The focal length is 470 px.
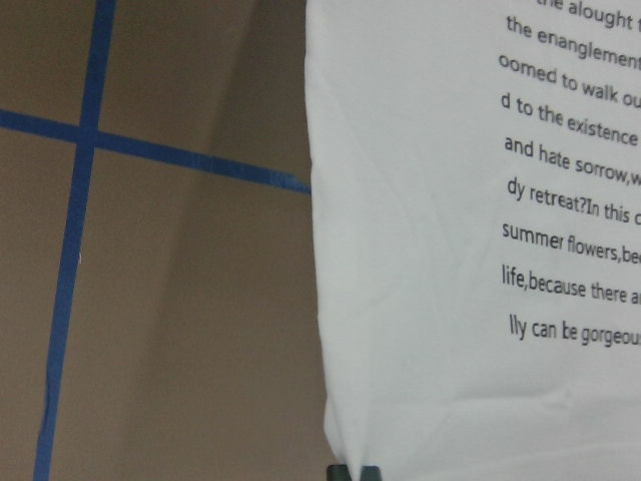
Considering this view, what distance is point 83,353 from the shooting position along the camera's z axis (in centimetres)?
27.8

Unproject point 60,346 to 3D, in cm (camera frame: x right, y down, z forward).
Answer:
(-15.3, 6.0, 27.3)

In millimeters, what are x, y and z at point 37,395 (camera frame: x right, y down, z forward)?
(-173, 93, 283)

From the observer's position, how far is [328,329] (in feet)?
0.52

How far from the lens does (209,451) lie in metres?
0.30

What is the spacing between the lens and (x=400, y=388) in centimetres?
17.0

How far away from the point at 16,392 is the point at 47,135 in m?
0.16

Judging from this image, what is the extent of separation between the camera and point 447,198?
0.596ft

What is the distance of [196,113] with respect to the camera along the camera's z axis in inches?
10.39

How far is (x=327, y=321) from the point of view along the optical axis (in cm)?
15.8

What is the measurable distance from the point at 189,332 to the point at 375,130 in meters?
0.18

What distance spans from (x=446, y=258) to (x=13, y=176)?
0.764 feet

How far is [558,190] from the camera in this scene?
19.4 centimetres

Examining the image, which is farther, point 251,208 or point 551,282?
point 251,208

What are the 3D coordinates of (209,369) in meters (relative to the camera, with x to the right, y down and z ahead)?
(-0.069, 0.079, 0.291)

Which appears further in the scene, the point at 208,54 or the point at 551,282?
the point at 208,54

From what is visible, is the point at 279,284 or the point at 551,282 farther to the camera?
the point at 279,284

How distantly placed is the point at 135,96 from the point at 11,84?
64mm

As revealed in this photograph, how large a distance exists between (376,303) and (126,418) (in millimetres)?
207

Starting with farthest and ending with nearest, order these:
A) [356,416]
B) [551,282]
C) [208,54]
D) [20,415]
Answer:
[20,415], [208,54], [551,282], [356,416]

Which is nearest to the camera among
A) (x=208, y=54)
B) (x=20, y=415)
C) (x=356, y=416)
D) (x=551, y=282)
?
(x=356, y=416)

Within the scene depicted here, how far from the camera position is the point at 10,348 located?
275 mm

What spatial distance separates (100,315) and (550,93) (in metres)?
0.26
